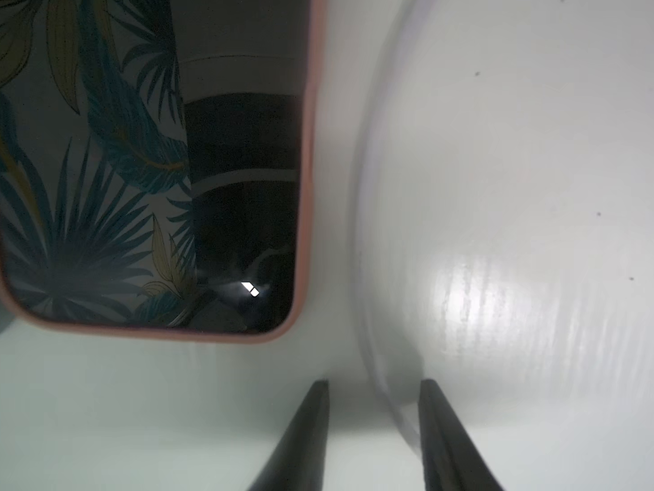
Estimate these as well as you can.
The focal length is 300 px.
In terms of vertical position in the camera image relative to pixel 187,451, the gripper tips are further up.
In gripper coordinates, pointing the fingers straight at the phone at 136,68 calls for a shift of 5.7 centimeters to the left and 8.6 centimeters up.
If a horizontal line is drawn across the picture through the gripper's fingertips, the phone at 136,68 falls above it.
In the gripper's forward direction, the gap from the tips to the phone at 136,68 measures 1.8 centimeters.
